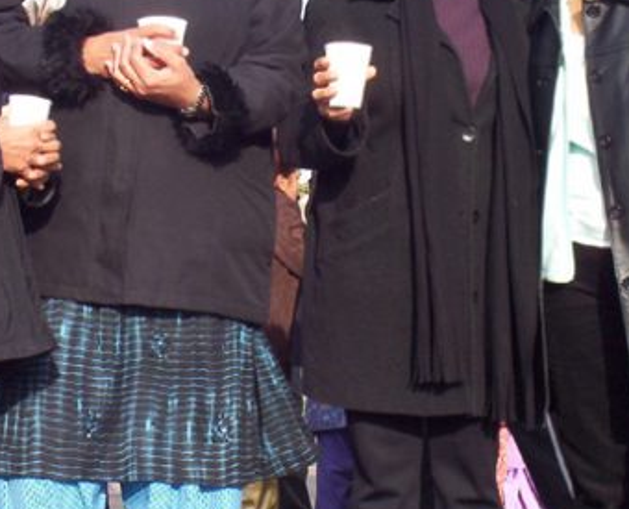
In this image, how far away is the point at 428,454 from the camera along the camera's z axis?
4062 millimetres

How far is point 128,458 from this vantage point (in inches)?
148

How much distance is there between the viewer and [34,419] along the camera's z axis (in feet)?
12.2

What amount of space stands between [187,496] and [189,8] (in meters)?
1.23

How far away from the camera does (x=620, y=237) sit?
11.5ft

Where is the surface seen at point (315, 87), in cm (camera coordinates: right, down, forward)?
(0, -40, 363)

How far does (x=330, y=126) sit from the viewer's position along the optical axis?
3.82 m

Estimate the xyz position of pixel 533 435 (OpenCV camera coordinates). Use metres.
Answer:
(0.81, 0.67, 5.63)

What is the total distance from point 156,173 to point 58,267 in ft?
1.11

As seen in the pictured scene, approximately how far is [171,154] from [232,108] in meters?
0.21

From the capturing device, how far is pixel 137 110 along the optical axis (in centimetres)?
375

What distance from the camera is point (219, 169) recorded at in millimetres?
3811

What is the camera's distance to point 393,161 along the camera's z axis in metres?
3.90

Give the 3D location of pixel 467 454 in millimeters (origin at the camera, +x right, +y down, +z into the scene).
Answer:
(394, 517, 3942)

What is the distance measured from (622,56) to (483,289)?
2.29 feet

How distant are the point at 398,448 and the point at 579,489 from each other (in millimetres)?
478

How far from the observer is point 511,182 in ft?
12.5

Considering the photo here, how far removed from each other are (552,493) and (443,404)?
197 centimetres
